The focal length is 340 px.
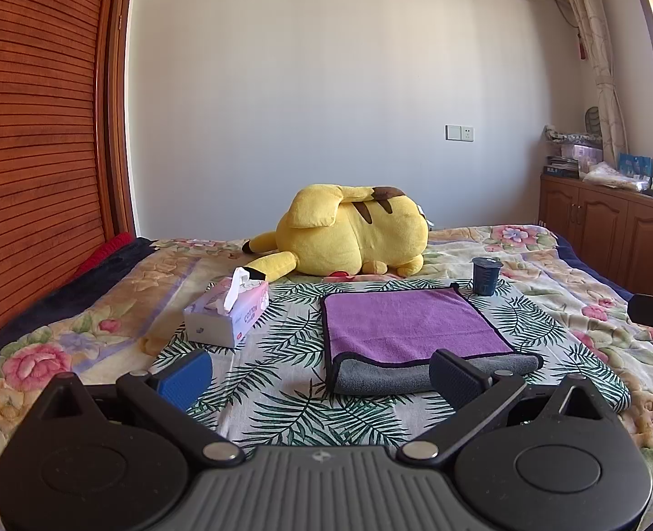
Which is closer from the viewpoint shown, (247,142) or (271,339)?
(271,339)

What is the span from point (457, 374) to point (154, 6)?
232.2cm

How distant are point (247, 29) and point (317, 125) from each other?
698 mm

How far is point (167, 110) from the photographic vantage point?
1617 mm

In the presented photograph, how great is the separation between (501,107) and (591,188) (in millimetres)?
705

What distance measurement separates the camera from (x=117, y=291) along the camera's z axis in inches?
25.12

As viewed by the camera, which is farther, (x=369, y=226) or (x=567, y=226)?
(x=567, y=226)

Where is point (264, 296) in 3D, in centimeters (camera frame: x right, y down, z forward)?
(-10.8, 5.4, 58.7)

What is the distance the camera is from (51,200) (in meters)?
0.58

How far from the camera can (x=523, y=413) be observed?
80mm

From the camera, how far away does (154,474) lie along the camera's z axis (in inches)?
1.87

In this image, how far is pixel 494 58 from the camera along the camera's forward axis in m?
1.53

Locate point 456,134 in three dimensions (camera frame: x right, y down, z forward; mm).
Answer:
(723, -732, 1689)

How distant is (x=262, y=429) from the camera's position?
321mm

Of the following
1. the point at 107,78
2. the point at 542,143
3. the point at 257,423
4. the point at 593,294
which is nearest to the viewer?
the point at 257,423

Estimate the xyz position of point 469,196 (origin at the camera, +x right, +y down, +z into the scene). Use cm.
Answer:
(82.5, -40.0, 179.8)

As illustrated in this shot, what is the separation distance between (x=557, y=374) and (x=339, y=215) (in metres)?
0.59

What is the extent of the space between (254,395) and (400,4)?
2.00m

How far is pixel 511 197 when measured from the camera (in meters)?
1.79

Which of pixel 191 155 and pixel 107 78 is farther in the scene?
pixel 191 155

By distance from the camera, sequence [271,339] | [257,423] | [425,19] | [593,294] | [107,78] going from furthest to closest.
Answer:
[425,19], [107,78], [593,294], [271,339], [257,423]

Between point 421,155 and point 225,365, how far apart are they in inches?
64.19

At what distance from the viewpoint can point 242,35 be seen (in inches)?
58.95
